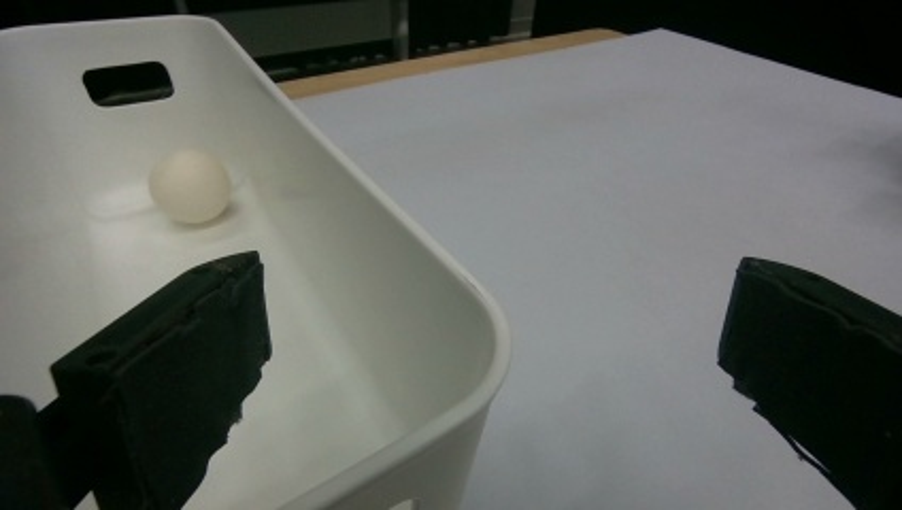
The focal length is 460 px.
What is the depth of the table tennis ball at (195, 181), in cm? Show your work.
Actual size ≈ 4.0 cm
Opposite edges: (165, 212), (218, 159)
Size in pixels = √((218 - 165)² + (212 - 159)²) = 75 px
Depth = focal length × actual size / size in pixels = 460 × 4.0 / 75 = 24.5 cm
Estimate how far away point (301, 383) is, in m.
0.19
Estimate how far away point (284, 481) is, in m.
0.16
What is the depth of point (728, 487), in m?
0.17
